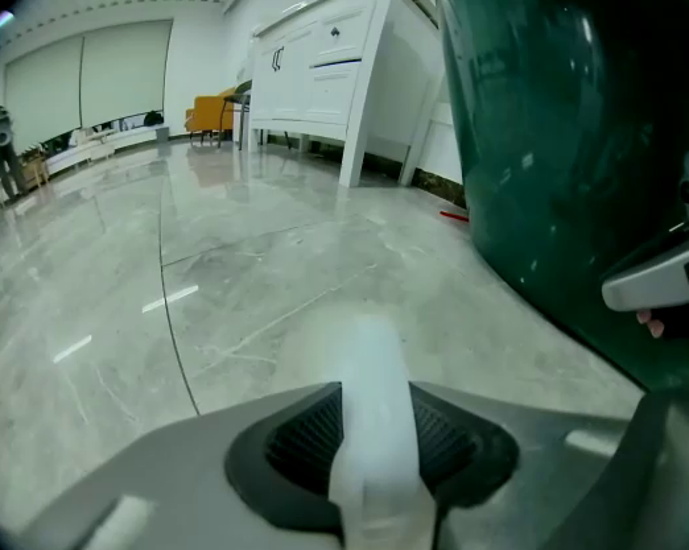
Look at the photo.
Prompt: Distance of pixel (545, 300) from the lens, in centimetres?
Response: 24.2 centimetres

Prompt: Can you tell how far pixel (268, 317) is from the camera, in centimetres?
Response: 20.0 centimetres

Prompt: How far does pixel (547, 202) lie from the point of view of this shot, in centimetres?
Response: 19.0 centimetres

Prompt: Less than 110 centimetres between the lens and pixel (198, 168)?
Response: yes

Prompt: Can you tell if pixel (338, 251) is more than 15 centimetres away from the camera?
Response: yes

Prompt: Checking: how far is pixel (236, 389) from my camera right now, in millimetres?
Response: 138 millimetres

